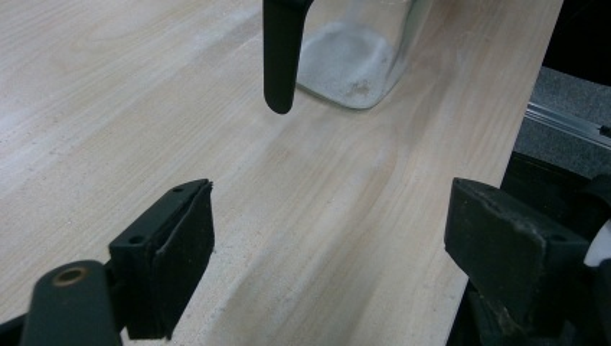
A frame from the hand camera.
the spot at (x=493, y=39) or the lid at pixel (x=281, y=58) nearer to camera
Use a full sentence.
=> For the spot at (x=493, y=39) versus the lid at pixel (x=281, y=58), closer to the camera is the lid at pixel (x=281, y=58).
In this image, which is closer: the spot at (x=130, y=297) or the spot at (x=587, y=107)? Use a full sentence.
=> Of the spot at (x=130, y=297) and the spot at (x=587, y=107), the one in front from the camera's view is the spot at (x=130, y=297).
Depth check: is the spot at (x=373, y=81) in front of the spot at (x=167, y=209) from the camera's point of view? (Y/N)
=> N.
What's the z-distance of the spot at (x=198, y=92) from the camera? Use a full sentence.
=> The depth of the spot at (x=198, y=92) is 18.4 centimetres.
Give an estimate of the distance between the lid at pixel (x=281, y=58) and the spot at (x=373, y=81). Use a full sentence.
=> The Euclidean distance from the lid at pixel (x=281, y=58) to the spot at (x=373, y=81) measures 8.5 centimetres.
